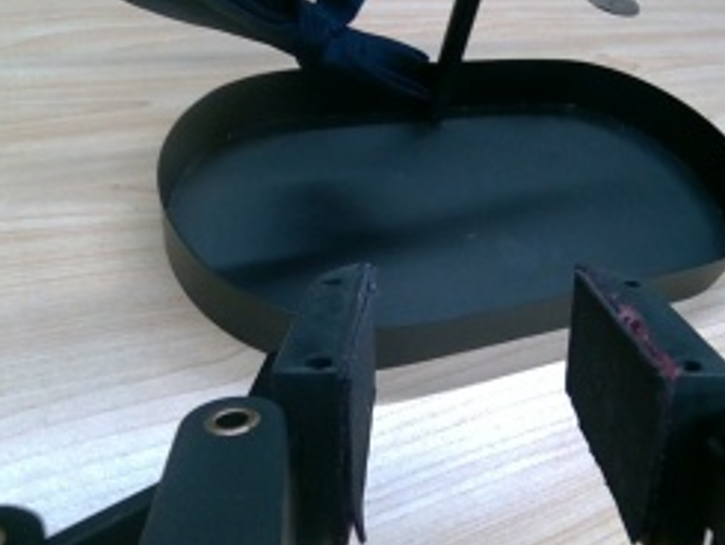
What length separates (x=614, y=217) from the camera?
0.326 metres

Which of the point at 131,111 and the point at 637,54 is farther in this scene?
the point at 637,54

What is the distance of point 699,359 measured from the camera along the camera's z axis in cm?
7.2

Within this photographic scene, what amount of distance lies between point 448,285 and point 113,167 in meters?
0.157

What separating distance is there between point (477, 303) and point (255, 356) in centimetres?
9.6

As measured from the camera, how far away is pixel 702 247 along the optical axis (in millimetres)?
323

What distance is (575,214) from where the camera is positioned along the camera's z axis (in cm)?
32.2

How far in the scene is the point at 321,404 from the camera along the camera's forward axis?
0.075 m

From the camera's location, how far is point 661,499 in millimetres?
74

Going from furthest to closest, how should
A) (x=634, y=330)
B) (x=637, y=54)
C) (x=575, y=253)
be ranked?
(x=637, y=54) → (x=575, y=253) → (x=634, y=330)

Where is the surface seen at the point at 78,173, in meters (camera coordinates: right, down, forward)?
(-0.122, -0.043, 0.288)

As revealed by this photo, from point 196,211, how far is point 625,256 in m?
0.203

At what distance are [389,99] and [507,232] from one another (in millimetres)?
98

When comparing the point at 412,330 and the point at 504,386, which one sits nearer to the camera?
the point at 412,330

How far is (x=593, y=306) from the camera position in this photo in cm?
9.1

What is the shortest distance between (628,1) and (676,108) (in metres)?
0.205

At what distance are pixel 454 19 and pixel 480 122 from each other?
70 millimetres

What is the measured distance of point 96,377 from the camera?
0.227 m

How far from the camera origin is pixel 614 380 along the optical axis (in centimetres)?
8.4

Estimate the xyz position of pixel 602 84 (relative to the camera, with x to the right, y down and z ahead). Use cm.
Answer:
(14.1, -11.1, 36.9)

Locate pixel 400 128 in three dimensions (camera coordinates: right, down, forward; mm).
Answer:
(21, -76, 343)

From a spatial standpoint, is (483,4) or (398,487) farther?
(483,4)

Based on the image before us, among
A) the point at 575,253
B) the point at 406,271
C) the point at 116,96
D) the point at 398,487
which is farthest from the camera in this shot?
the point at 116,96
